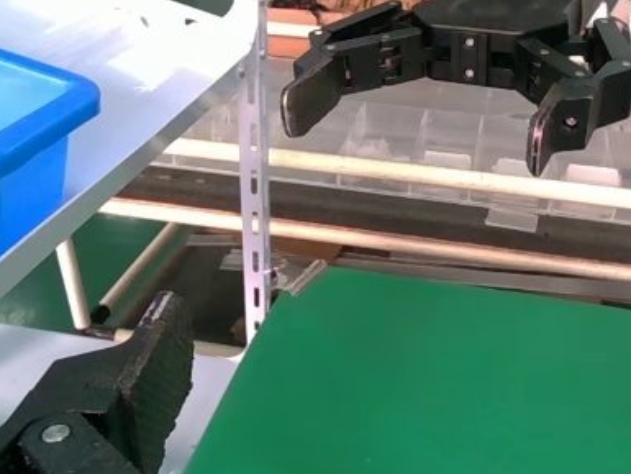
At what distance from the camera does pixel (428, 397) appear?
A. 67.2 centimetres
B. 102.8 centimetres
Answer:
A. 67.2 centimetres
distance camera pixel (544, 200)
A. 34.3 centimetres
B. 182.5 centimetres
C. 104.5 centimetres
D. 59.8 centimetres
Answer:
C. 104.5 centimetres
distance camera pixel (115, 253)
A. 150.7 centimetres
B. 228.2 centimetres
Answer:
B. 228.2 centimetres
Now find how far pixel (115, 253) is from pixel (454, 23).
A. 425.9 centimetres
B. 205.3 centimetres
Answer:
B. 205.3 centimetres
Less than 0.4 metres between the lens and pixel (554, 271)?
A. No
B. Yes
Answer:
A. No
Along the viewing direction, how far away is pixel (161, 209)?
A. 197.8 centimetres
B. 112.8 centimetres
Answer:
B. 112.8 centimetres
